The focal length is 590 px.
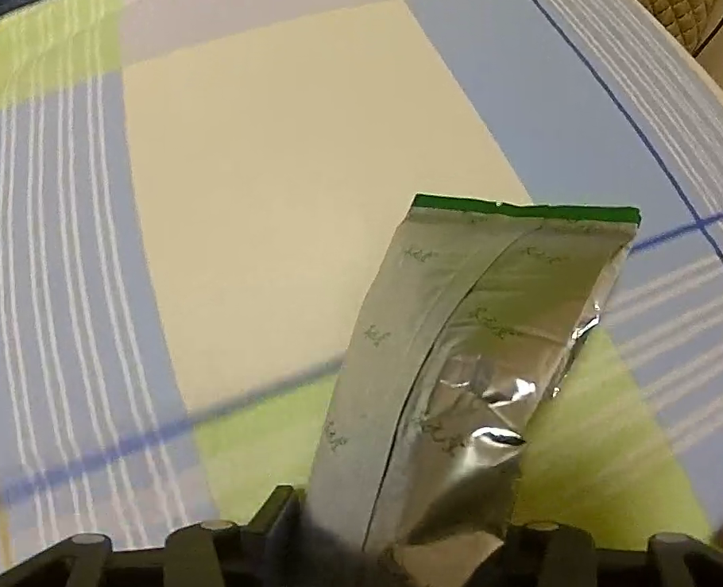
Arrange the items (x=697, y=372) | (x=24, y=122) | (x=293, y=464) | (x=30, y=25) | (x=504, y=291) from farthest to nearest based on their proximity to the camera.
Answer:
(x=30, y=25)
(x=24, y=122)
(x=697, y=372)
(x=293, y=464)
(x=504, y=291)

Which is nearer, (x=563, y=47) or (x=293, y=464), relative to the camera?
(x=293, y=464)

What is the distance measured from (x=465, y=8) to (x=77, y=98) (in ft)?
0.644

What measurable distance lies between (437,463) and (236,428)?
0.292 feet

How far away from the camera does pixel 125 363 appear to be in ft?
0.608

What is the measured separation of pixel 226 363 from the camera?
188mm

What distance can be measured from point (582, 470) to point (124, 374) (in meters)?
0.154

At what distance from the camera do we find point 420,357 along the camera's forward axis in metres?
0.126

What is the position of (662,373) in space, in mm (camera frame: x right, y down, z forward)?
(109, 27, 195)

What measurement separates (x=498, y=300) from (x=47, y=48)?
26.3 centimetres

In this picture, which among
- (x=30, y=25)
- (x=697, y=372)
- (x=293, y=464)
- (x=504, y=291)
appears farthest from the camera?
(x=30, y=25)

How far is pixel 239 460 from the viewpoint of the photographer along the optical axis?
173mm

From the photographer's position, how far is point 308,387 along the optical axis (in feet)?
0.609

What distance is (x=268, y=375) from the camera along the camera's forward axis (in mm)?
187

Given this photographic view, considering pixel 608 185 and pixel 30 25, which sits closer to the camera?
pixel 608 185

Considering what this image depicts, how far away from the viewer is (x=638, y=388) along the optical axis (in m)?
0.192

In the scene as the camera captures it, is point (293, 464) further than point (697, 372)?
No

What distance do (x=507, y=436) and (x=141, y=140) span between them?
0.193 m

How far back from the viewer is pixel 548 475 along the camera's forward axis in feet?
0.578

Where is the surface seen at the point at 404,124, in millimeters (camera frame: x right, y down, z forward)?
(17, -71, 240)

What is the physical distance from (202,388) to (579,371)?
0.415ft

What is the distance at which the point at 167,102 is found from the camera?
23.9cm

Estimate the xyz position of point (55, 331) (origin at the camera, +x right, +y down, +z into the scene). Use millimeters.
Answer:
(-108, 11, 189)
